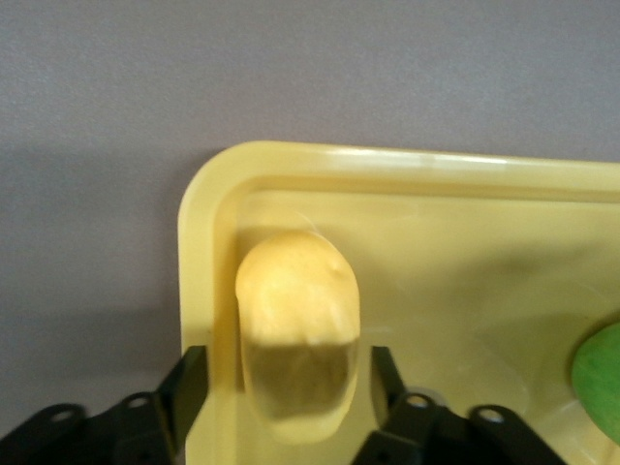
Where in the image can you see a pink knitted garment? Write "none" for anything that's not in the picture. none
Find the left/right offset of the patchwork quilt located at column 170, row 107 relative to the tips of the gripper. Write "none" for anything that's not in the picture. none
